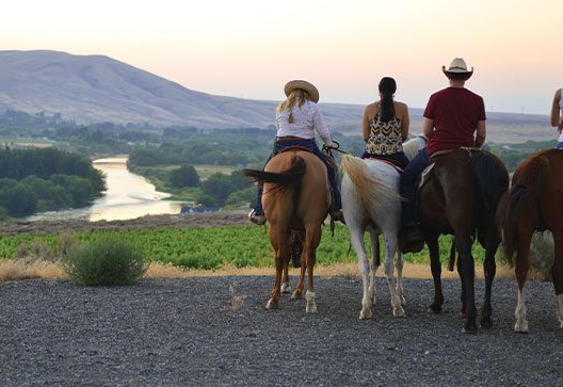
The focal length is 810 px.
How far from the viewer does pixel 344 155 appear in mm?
10480

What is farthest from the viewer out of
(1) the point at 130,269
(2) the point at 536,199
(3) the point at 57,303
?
(1) the point at 130,269

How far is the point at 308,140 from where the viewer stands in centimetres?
1132

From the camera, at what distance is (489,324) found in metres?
9.83

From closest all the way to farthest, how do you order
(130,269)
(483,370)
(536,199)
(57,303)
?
(483,370)
(536,199)
(57,303)
(130,269)

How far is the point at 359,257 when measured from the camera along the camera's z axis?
10.5 m

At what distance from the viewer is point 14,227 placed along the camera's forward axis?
55.6 metres

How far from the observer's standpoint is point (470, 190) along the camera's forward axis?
382 inches

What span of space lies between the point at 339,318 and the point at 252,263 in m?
17.4

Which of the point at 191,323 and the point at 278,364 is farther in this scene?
the point at 191,323

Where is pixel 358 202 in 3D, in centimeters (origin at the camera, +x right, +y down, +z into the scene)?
(98, 11, 1042)

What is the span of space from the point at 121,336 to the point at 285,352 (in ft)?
6.64

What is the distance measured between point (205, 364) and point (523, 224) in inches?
158

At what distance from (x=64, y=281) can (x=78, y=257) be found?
0.71 meters

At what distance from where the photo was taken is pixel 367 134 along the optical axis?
11.3 meters

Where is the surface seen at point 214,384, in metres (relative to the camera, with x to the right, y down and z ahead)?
(-0.59, 1.68, 7.20)

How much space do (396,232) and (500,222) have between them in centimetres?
158

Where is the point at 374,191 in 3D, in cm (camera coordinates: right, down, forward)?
(116, -3, 1023)

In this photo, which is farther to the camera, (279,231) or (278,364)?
(279,231)

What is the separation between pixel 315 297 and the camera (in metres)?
11.3

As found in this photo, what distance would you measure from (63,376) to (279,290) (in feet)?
13.5

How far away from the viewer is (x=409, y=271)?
1796 cm

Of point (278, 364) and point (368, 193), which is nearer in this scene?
point (278, 364)
